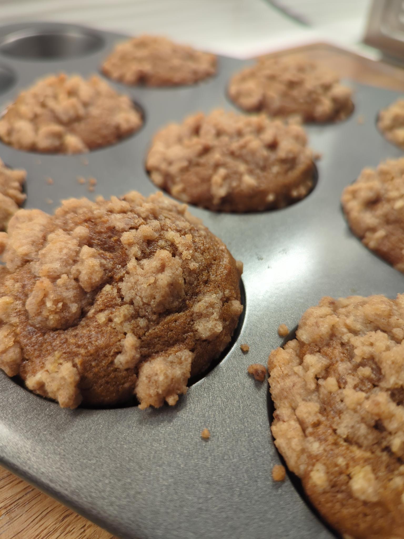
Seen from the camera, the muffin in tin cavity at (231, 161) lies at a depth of 0.238 metres.
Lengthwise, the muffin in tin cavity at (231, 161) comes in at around 0.069 metres.
